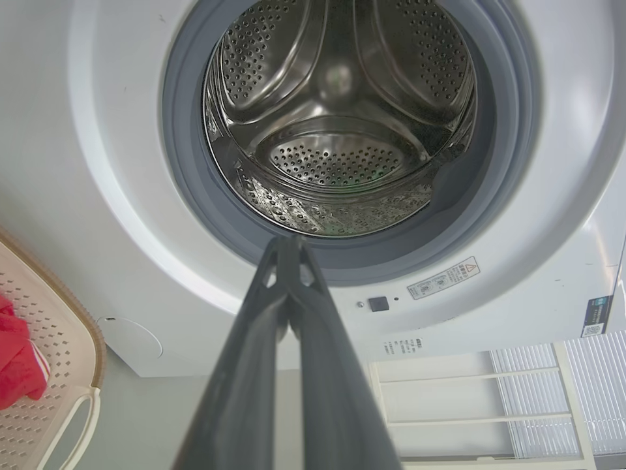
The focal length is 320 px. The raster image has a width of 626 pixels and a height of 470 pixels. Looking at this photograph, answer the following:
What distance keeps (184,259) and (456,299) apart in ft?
1.123

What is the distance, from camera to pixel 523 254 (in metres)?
0.352

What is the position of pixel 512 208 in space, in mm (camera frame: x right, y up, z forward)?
(197, 26, 329)

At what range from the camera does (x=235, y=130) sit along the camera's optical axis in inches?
27.47

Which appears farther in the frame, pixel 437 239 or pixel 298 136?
pixel 298 136

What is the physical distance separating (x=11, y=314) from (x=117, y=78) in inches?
12.27

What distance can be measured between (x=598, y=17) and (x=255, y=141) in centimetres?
59.0

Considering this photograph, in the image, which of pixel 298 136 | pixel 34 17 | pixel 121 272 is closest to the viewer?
pixel 34 17

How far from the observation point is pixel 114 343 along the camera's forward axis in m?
0.514

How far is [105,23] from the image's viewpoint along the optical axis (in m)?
0.261

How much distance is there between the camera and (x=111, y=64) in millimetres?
280

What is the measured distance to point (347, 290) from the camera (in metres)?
0.418

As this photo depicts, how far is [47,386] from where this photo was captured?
381 mm

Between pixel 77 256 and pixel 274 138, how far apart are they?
0.448 metres

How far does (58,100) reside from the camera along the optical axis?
28.4 cm

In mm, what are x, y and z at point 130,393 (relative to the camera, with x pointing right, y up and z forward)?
(-339, -294, 579)

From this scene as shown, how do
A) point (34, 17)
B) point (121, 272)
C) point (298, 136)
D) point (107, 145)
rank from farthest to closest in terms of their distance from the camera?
point (298, 136) > point (121, 272) > point (107, 145) > point (34, 17)

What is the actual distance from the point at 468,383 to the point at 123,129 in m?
2.197

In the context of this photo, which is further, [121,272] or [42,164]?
[121,272]

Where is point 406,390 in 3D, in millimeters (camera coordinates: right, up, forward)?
(569, -955, 2028)

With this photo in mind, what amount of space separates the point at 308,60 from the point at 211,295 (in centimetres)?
47.3

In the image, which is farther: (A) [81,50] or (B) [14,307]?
(B) [14,307]

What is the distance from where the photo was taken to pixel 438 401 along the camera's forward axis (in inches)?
77.81
